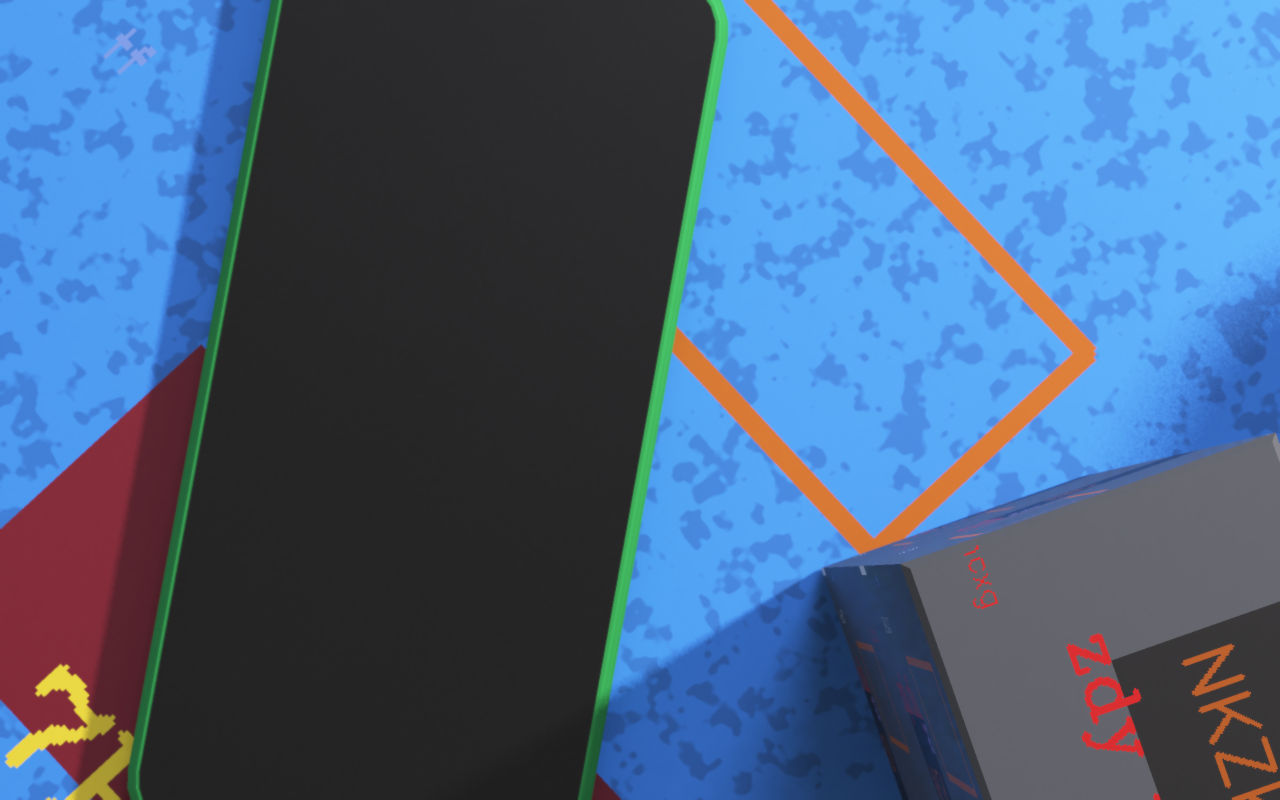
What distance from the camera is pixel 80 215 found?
61.0 cm

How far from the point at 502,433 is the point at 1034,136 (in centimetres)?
9.5

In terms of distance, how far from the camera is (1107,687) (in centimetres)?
41.9

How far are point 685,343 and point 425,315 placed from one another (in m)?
0.041

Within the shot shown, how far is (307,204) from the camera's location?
1.973 feet

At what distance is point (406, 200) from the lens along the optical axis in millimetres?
601

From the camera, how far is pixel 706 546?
0.607 metres

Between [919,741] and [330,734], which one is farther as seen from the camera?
[330,734]

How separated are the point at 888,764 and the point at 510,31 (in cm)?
12.7

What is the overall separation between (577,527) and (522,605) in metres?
0.015

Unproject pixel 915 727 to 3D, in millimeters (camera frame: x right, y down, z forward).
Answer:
(35, 42, 500)

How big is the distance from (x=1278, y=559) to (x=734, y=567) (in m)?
0.195

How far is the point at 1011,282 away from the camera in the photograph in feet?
1.998

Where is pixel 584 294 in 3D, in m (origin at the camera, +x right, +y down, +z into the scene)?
(-0.008, -0.016, 0.601)

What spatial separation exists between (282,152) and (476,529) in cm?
6.5

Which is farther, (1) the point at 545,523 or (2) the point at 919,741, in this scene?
(1) the point at 545,523

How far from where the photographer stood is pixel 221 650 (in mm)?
598

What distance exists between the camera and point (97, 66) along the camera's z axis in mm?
611

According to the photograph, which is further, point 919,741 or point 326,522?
point 326,522

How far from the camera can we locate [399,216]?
60.1cm

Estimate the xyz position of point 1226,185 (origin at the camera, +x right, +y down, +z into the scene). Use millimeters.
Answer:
(91, -33, 610)
